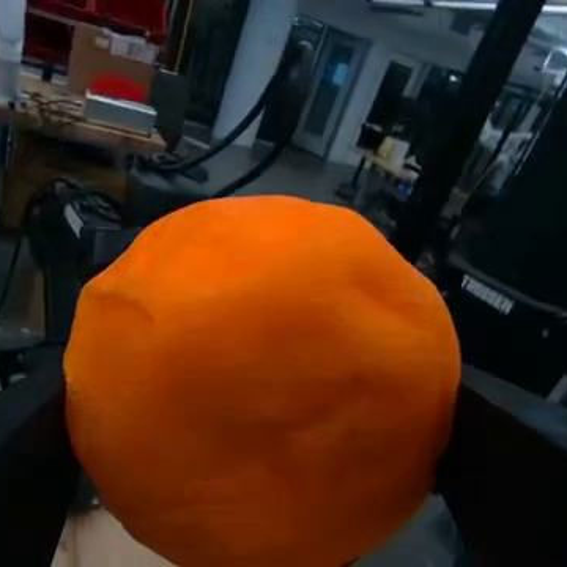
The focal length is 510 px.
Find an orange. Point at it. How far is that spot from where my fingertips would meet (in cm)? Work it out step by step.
Where the fingertips would meet: at (260, 377), depth ≈ 11.0 cm
Orange: at (263, 364), depth ≈ 7.7 cm
Forward = object depth − fingertip depth = 7.7 − 11.0 = -3.3 cm
Right of the fingertips ≈ -0.3 cm
Down from the fingertips ≈ -0.8 cm
Total distance = √(forward² + right² + down²) = √((-3.3)² + (-0.3)² + (-0.8)²) = 3.4 cm
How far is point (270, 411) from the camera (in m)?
0.079
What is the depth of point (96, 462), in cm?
8.3
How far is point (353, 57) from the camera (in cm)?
478.1
